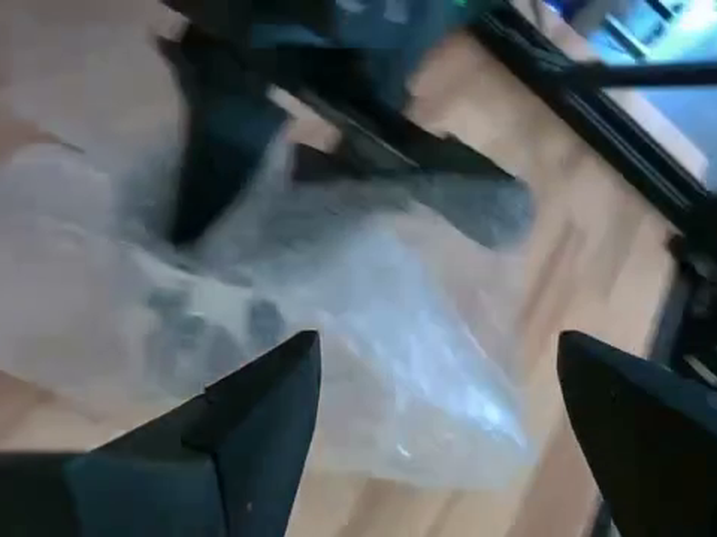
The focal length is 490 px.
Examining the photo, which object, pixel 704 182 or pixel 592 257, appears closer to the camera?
pixel 592 257

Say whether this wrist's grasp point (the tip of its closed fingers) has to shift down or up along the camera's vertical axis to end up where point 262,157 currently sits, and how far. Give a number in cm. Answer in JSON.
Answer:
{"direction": "up", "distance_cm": 6.8}

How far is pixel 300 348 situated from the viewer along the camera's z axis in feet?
0.306

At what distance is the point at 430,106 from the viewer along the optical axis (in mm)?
434

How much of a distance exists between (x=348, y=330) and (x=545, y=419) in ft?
0.511

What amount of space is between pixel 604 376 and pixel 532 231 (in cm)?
34.6

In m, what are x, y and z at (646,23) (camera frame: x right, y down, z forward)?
(1.529, -1.309, 2.442)

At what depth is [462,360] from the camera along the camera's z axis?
32.4 cm

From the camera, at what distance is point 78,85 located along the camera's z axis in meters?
0.318

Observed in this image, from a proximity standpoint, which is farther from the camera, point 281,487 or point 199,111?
point 199,111

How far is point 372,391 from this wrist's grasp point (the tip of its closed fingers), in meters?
0.189

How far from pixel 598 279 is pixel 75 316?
0.388 meters

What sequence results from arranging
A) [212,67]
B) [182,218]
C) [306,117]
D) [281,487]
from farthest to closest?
[306,117] → [182,218] → [212,67] → [281,487]

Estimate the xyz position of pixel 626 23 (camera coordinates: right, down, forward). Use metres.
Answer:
(1.403, -1.288, 2.414)

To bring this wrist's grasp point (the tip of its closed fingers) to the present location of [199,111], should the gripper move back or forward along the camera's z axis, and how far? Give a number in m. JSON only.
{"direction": "forward", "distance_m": 0.079}

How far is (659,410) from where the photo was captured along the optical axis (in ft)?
0.223

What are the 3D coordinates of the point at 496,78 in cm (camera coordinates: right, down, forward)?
(14.4, -19.8, 49.3)

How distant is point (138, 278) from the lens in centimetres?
27.5

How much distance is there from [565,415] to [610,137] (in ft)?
1.018

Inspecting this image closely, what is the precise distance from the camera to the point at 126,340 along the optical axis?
0.851 feet

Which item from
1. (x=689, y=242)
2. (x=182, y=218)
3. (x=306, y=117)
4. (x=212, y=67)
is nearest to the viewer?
(x=212, y=67)

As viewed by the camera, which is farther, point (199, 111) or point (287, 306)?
point (287, 306)

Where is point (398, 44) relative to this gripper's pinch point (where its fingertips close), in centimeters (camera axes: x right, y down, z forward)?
(-0.6, -9.6, 5.5)

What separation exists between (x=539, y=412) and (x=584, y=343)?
26.5 centimetres

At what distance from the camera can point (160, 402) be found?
25.2 cm

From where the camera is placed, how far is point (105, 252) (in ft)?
0.905

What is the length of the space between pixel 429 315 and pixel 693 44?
301.3 cm
